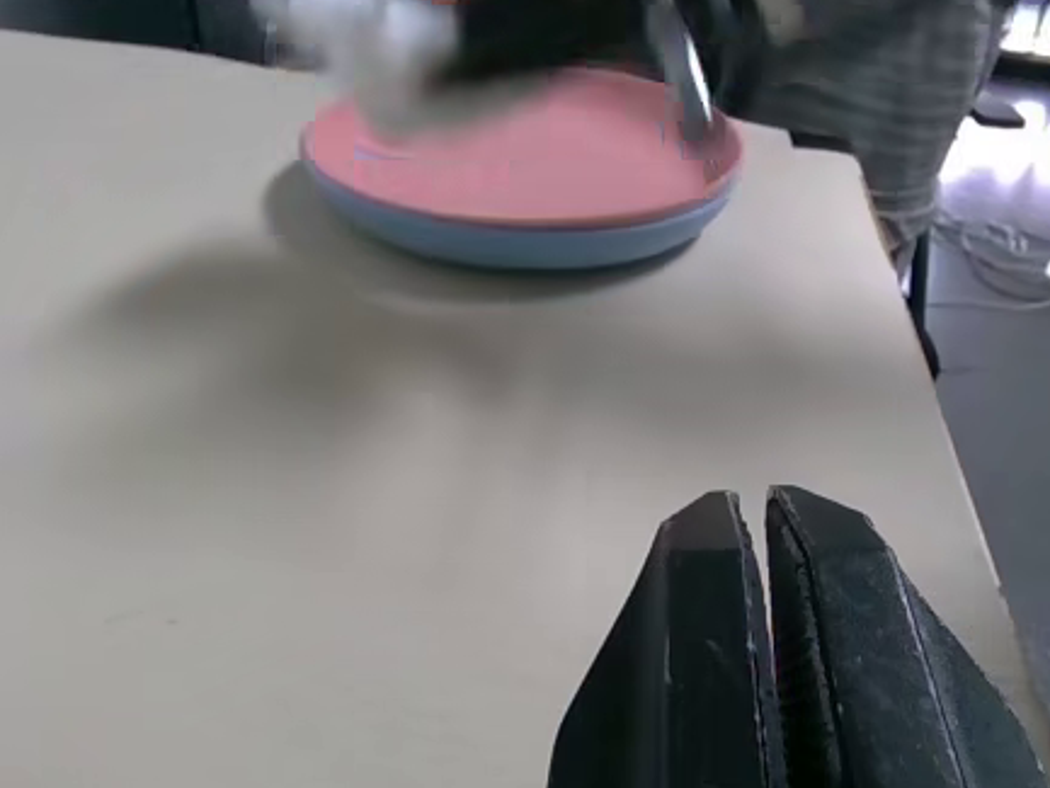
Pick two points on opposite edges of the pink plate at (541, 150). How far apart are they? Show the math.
True span ≈ 19.5 cm
Opposite edges: (304, 150), (740, 150)
Span in pixels = 740 - 304 = 436 px
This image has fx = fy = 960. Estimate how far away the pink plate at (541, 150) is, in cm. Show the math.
Distance from the camera = focal length · true span / span in pixels = 960 · 19.5 / 436 = 42.9 cm
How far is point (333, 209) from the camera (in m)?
0.408
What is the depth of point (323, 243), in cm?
38.1
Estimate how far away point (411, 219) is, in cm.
36.1
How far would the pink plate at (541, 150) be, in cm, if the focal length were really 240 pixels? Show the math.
Distance from the camera = focal length · true span / span in pixels = 240 · 19.5 / 436 = 10.7 cm
